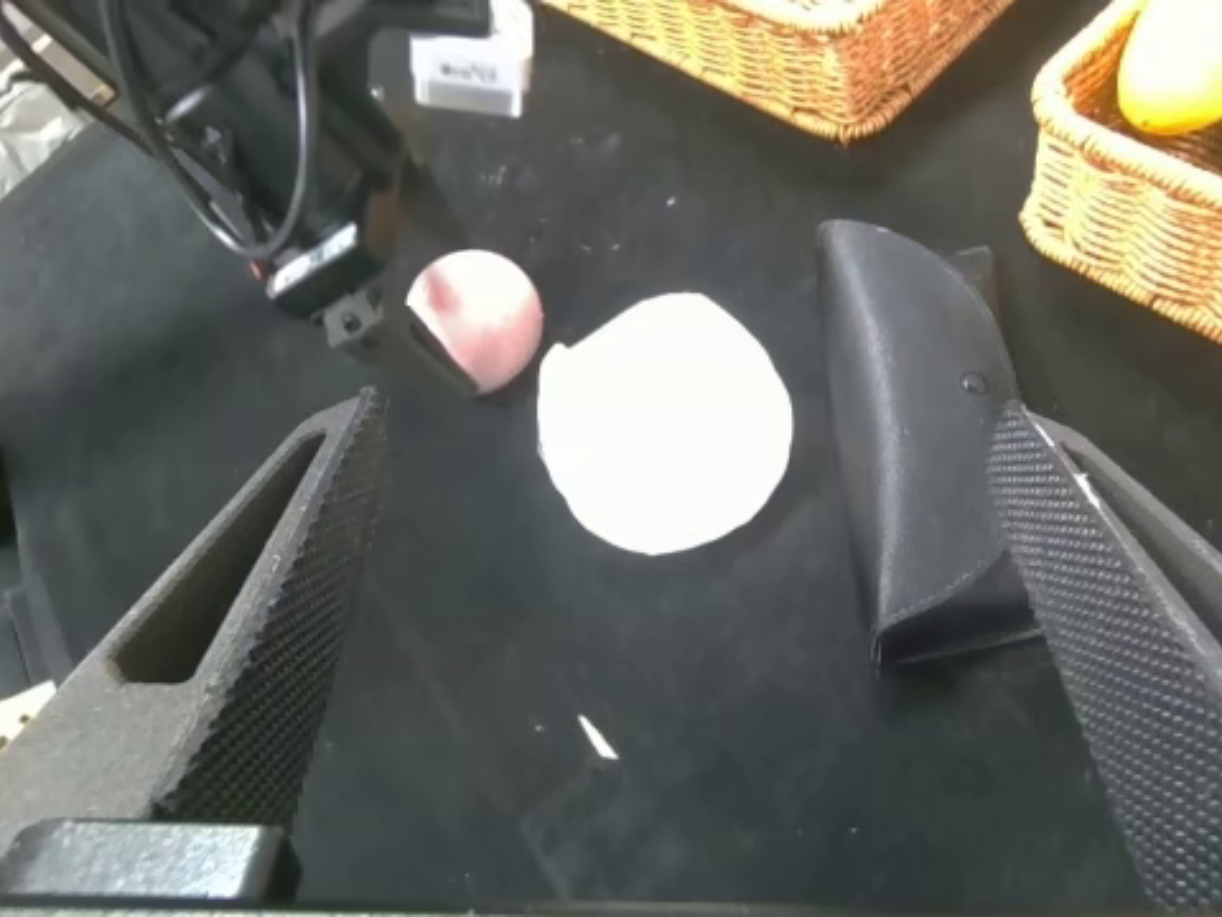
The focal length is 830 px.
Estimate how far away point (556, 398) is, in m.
0.347
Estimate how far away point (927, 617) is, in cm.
26.4
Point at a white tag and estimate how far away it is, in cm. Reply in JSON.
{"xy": [469, 72], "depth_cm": 28.5}
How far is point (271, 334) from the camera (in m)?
0.484
